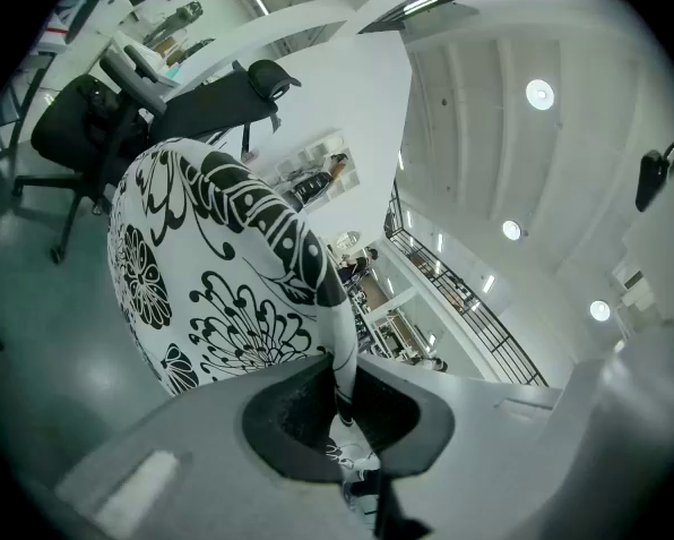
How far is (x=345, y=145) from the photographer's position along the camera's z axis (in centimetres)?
231.4

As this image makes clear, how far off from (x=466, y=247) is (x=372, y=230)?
4.232 metres

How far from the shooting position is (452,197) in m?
5.164

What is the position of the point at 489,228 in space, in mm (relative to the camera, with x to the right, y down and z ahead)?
(4870, -1362, 4342)

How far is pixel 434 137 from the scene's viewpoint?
4559 mm

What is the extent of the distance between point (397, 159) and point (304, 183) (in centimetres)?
225.6

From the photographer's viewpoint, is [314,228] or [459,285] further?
[459,285]

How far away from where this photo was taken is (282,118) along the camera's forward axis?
6.130 ft

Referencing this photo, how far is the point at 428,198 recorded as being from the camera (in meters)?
6.203

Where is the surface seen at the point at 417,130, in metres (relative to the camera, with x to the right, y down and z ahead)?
(2.938, -5.110, 4.910)

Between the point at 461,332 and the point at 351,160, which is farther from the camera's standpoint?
the point at 461,332

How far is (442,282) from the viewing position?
493.5 cm

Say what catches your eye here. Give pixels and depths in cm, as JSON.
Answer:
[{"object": "cushion", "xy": [219, 268], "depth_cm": 9.5}]

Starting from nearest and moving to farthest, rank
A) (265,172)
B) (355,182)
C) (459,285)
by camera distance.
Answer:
(265,172)
(355,182)
(459,285)

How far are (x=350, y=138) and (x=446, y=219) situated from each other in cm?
531.2

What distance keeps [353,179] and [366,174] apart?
1.018 ft

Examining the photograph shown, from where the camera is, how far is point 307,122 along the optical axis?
2012mm

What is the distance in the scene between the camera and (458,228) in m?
5.469
